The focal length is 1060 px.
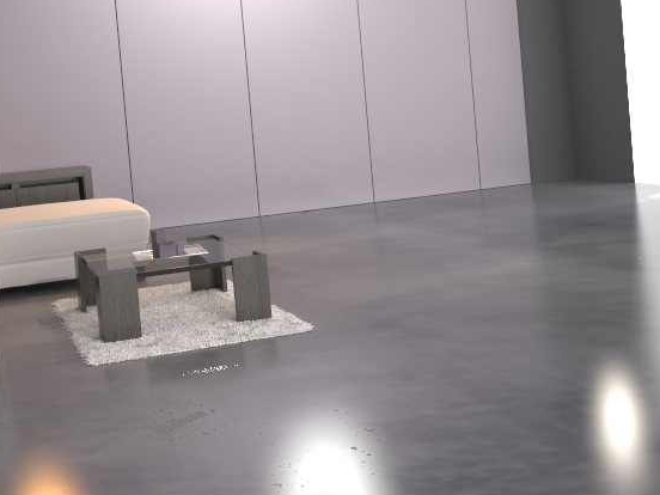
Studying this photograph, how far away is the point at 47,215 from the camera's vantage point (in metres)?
5.70

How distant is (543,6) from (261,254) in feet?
18.6

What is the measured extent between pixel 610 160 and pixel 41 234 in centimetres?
521

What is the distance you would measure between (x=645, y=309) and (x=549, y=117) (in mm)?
5461

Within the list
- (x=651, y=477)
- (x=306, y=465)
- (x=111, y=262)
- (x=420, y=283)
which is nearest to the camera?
(x=651, y=477)

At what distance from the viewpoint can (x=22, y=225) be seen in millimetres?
5592

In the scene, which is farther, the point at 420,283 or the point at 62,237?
the point at 62,237

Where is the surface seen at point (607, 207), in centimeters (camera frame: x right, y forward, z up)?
(190, 729, 28)

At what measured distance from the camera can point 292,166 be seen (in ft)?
28.2

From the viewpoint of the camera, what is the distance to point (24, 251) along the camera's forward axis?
562 cm

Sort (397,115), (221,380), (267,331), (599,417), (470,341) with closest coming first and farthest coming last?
(599,417), (221,380), (470,341), (267,331), (397,115)

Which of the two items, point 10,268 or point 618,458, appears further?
point 10,268

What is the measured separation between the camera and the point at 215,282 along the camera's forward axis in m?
5.34

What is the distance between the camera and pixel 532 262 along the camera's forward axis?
17.7 feet

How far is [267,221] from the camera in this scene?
26.8 feet

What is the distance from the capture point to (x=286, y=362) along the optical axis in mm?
3796

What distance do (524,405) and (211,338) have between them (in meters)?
1.52

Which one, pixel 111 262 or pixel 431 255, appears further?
pixel 431 255

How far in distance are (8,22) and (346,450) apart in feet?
19.3

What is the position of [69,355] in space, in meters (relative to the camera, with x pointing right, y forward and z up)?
(-1.01, 4.19, -0.42)

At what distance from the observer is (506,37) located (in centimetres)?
914

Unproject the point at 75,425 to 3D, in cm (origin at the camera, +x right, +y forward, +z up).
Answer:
(-77, 326, -53)

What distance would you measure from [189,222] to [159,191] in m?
0.34
